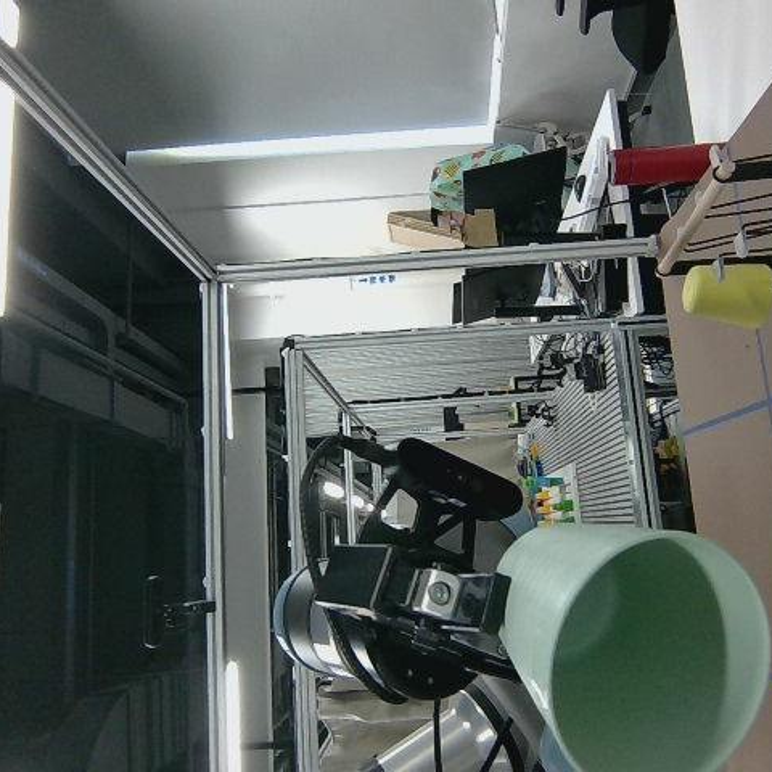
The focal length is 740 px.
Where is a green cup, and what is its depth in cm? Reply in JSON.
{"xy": [636, 634], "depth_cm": 29.4}
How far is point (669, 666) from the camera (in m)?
0.278
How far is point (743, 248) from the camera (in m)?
0.744
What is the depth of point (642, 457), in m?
2.054
